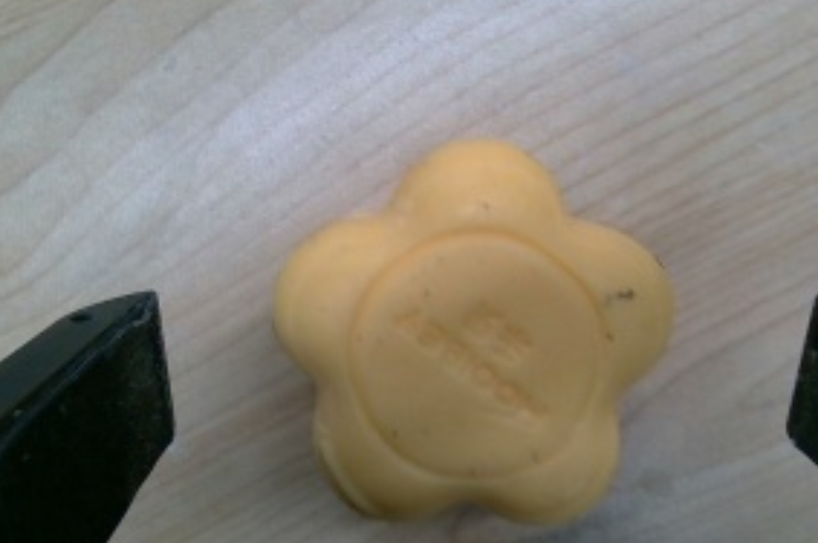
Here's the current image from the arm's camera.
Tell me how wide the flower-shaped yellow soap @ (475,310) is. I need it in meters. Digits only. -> 0.060
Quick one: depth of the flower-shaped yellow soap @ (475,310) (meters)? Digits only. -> 0.092
